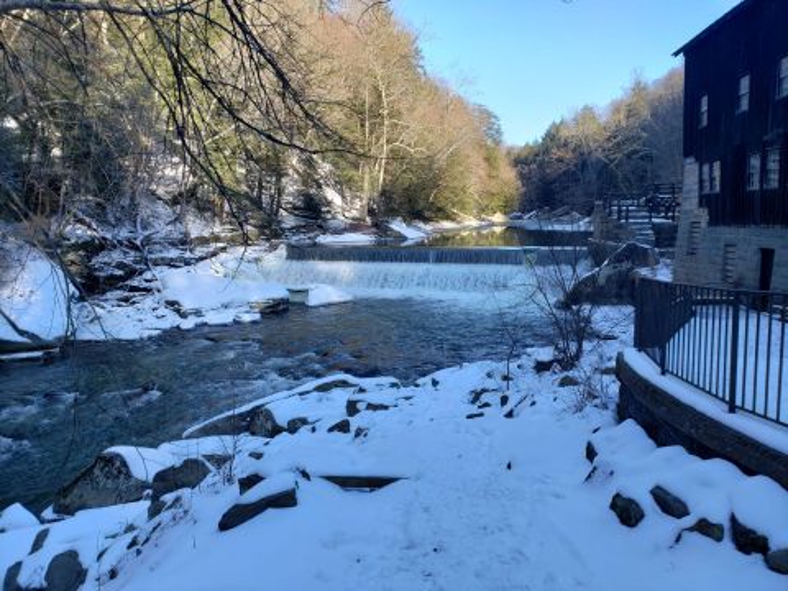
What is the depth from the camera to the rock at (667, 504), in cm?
400.0
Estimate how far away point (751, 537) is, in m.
3.488
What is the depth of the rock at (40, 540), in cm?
563.1
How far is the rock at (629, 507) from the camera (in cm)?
419.9
